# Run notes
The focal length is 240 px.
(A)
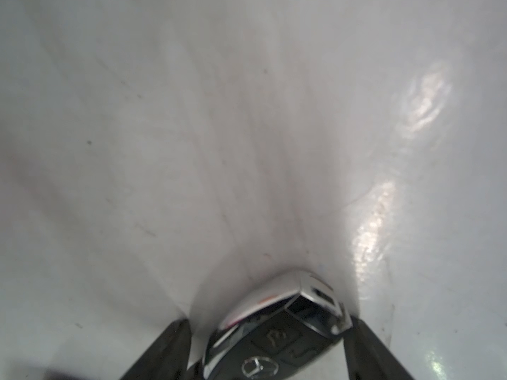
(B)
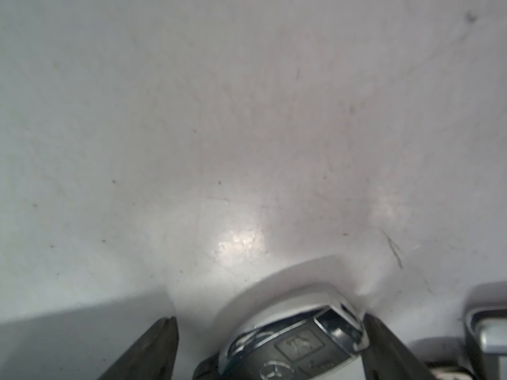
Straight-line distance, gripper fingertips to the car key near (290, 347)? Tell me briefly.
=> 1.4 cm in a straight line.
